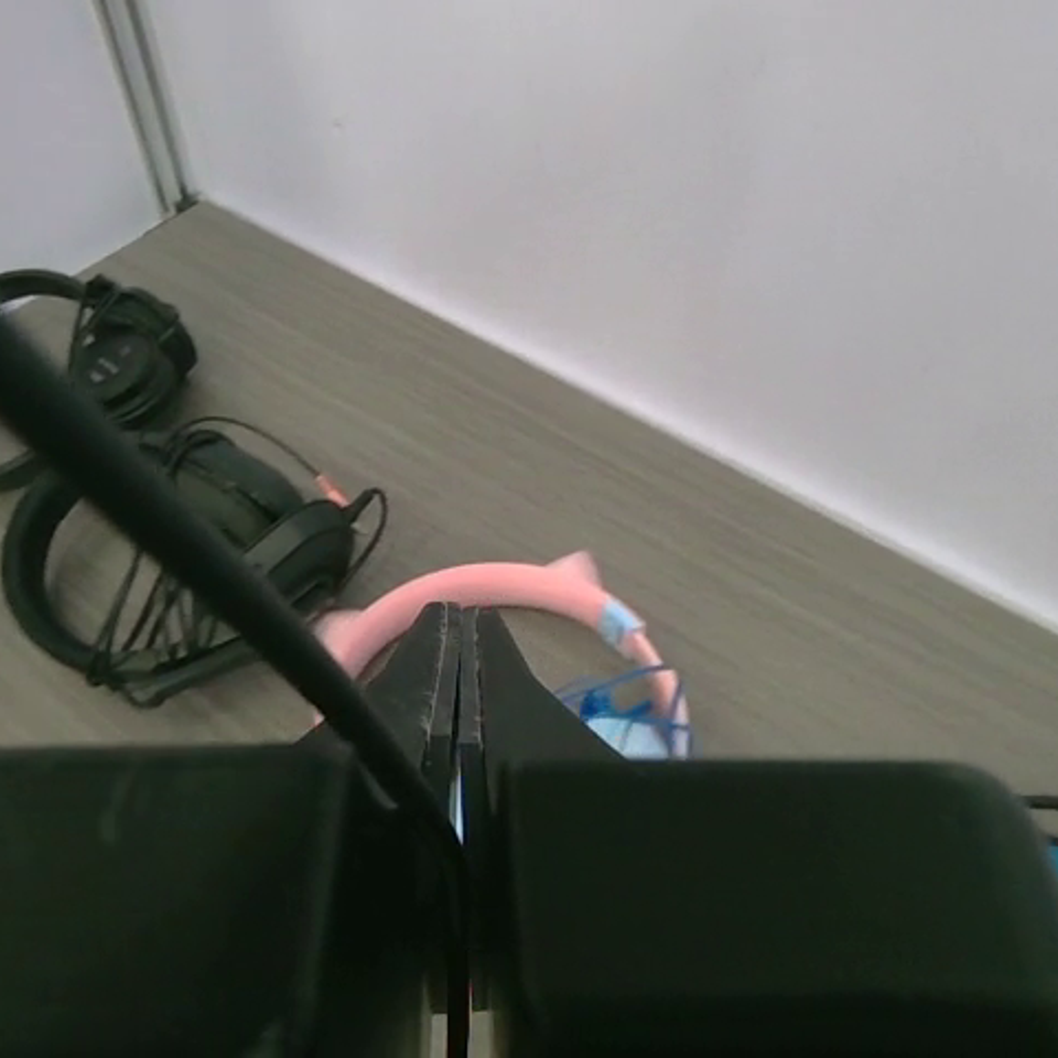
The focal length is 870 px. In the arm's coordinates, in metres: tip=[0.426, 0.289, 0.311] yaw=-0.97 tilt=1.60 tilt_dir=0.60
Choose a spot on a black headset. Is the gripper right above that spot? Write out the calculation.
Black headset: at (294, 538)
Where the gripper would land: (465, 1017)
Offset right in the image ≈ -0.090 m
Offset up in the image ≈ 0.200 m
Image right, in the arm's axes = (cos(yaw), sin(yaw)) = (cos(-0.97), sin(-0.97)) = (0.565, -0.825)
Image up, in the arm's axes = (-sin(yaw), cos(yaw)) = (0.825, 0.565)
Move = offset right × image right + offset up × image up = -0.090 × (0.565, -0.825) + 0.200 × (0.825, 0.565) = (0.114, 0.187) m
New position = tip + move = (0.426, 0.289) + (0.114, 0.187) = (0.540, 0.476) m
Distance to move = √(0.114² + 0.187²) = 0.219 m
Lined up (within 0.02 m)? 0.219 ≥ 0.02, so no
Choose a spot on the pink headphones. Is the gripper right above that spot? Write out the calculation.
Pink headphones: at (565, 585)
Where the gripper would land: (465, 1017)
Offset right in the image ≈ 0.051 m
Offset up in the image ≈ 0.203 m
Image right, in the arm's axes = (cos(yaw), sin(yaw)) = (cos(-0.97), sin(-0.97)) = (0.565, -0.825)
Image up, in the arm's axes = (-sin(yaw), cos(yaw)) = (0.825, 0.565)
Move = offset right × image right + offset up × image up = 0.051 × (0.565, -0.825) + 0.203 × (0.825, 0.565) = (0.196, 0.073) m
New position = tip + move = (0.426, 0.289) + (0.196, 0.073) = (0.622, 0.362) m
Distance to move = √(0.196² + 0.073²) = 0.209 m
Lined up (within 0.02 m)? 0.209 ≥ 0.02, so no
